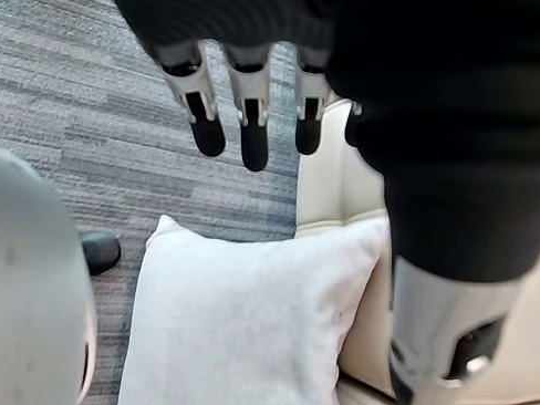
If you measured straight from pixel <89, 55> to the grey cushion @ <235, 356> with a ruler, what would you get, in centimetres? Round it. 53 cm
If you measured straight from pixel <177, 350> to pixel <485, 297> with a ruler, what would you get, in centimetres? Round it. 39 cm
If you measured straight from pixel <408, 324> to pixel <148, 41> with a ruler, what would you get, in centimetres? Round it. 10 cm
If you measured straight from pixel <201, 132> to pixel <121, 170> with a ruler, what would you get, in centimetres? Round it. 46 cm
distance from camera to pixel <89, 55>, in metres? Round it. 0.57 m
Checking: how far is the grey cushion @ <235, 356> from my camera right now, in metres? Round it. 0.33 m
